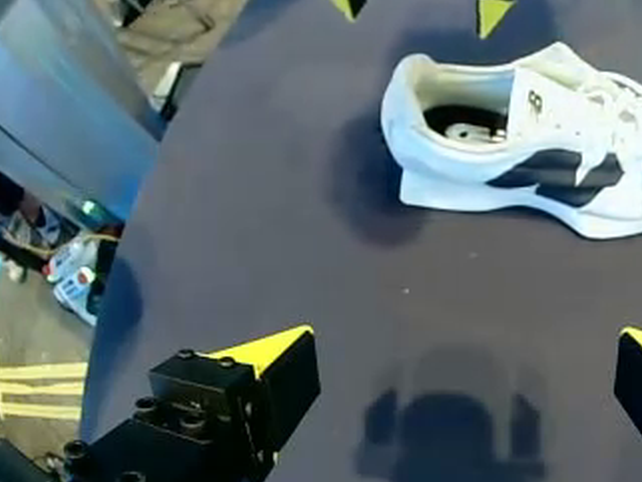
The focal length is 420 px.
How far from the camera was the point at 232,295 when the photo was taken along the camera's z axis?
370 millimetres

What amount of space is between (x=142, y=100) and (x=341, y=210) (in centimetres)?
61.7

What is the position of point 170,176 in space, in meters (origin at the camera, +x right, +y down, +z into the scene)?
(-0.168, -0.063, 0.437)

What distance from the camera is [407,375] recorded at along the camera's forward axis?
0.303 metres

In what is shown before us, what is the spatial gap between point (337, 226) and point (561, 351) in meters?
0.207

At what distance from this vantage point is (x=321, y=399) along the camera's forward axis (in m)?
0.319

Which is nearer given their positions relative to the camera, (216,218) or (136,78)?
(216,218)

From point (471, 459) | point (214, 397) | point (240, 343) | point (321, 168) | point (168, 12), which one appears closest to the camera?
point (214, 397)

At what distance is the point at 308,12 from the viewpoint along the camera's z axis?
1.519 ft

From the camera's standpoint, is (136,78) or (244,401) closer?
(244,401)

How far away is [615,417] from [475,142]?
0.244 meters

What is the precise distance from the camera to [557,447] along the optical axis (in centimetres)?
24.9

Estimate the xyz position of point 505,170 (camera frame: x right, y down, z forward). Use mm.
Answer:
(122, -47, 257)

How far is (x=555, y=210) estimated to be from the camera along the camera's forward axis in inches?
11.17

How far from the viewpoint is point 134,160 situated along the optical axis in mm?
751

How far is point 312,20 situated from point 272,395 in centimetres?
46.2

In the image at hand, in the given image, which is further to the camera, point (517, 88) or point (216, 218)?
point (216, 218)

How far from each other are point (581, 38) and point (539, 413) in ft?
1.232

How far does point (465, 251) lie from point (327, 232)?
0.382 ft

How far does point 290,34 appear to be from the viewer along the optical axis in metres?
0.457

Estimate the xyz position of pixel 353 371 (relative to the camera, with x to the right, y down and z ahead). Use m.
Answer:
(0.021, 0.101, 0.317)

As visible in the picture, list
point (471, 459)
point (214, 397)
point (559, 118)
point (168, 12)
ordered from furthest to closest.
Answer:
point (168, 12)
point (471, 459)
point (559, 118)
point (214, 397)

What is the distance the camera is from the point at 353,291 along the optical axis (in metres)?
0.336
